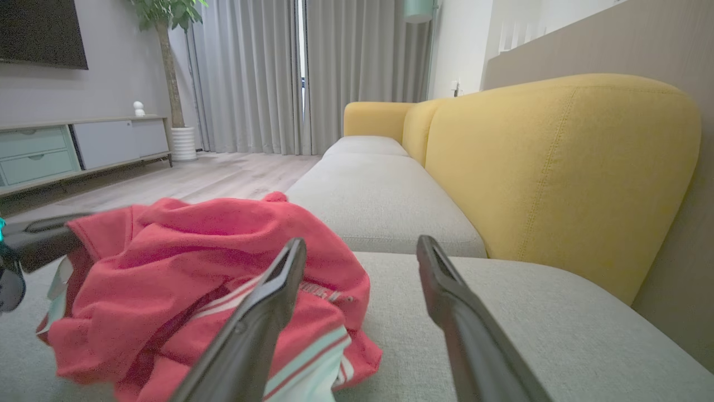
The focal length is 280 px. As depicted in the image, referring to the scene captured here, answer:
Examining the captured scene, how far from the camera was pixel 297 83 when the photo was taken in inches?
132.75

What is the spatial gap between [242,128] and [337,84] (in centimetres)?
135.3

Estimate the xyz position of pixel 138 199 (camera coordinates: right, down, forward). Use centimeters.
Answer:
(-147.3, -16.3, 181.8)

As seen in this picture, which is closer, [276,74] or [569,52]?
[569,52]

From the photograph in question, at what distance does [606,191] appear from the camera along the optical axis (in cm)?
47.9

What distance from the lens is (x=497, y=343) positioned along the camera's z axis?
0.210ft

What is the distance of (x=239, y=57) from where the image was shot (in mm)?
3288

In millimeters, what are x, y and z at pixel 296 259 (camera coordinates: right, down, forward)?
(-21, 12, 95)

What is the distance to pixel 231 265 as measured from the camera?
0.178 m

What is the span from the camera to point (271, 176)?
2.508 meters

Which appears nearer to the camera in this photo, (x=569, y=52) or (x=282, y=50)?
(x=569, y=52)

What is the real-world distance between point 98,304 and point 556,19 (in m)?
1.947

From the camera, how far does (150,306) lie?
15.8 centimetres

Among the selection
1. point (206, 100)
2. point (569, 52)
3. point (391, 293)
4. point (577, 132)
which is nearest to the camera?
point (391, 293)

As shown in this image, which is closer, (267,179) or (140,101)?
(267,179)

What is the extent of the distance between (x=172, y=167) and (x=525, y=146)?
3137 mm

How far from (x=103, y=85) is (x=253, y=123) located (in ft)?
5.045

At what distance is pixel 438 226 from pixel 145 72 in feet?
11.449

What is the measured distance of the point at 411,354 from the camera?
252 mm

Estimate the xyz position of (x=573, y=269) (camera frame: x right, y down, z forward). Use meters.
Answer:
(0.434, 0.093, 0.540)

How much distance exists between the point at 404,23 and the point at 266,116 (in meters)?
1.968

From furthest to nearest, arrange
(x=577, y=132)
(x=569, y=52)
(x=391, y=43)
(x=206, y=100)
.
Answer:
(x=206, y=100), (x=391, y=43), (x=569, y=52), (x=577, y=132)

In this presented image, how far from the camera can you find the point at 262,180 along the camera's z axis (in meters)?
2.345
